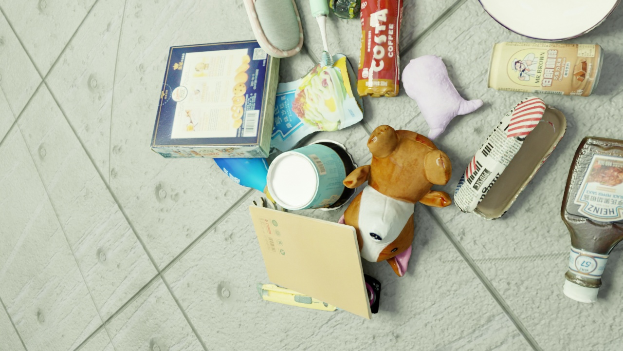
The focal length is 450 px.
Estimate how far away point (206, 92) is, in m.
0.670
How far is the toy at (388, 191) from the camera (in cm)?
60.3
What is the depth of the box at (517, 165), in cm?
54.9
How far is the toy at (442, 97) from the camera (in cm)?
59.7
